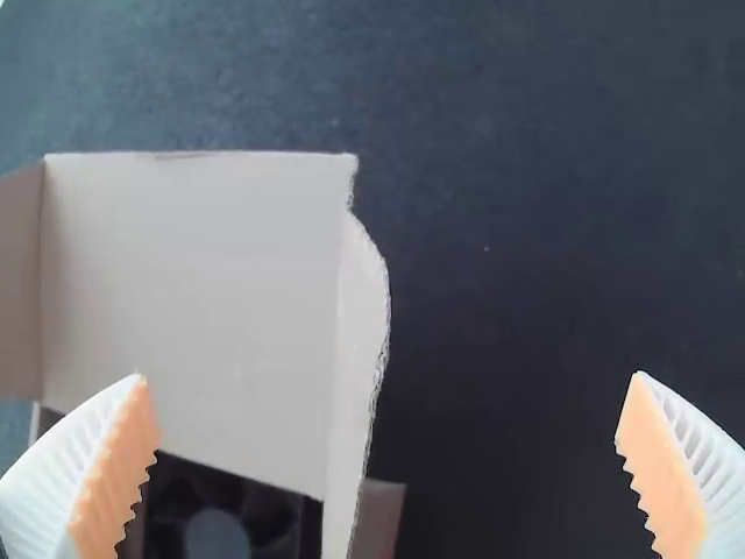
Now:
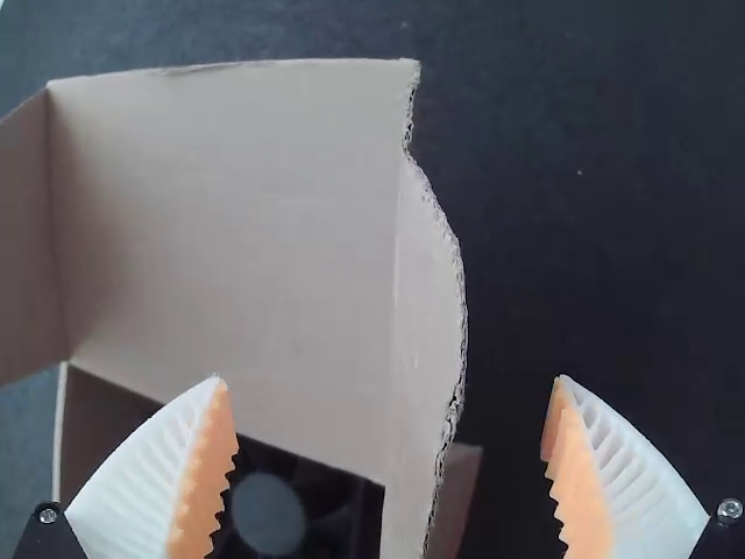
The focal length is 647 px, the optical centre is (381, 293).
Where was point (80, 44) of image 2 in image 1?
[45, 123]
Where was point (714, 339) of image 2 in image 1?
[607, 383]
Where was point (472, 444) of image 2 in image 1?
[396, 482]
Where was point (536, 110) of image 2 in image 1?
[448, 195]
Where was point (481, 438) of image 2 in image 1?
[405, 477]
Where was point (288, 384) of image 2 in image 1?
[243, 414]
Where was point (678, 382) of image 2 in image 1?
[575, 421]
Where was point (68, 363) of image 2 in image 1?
[40, 402]
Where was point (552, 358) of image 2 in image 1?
[462, 405]
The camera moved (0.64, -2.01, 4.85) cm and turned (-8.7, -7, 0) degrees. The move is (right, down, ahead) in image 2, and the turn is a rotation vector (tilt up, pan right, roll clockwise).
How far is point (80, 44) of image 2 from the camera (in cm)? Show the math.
In image 1: (45, 123)
Lens distortion: too large to triangulate
Depth ~ 42.6 cm
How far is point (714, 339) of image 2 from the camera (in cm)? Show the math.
In image 1: (607, 383)
Lens distortion: too large to triangulate
Depth ~ 24.0 cm
